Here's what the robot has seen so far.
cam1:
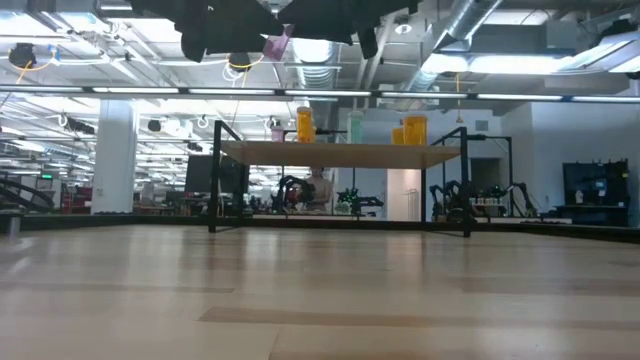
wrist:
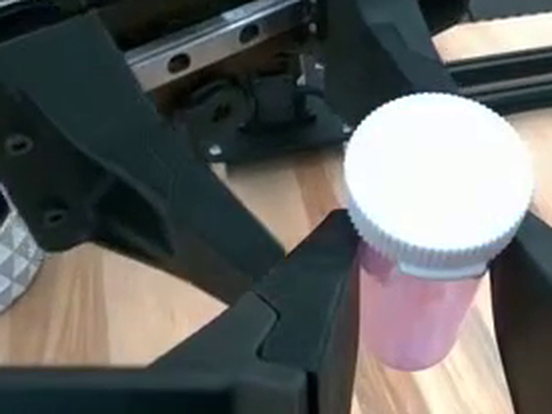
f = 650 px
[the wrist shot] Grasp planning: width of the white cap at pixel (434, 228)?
2.6 centimeters
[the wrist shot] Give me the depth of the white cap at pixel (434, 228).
8.7 centimeters
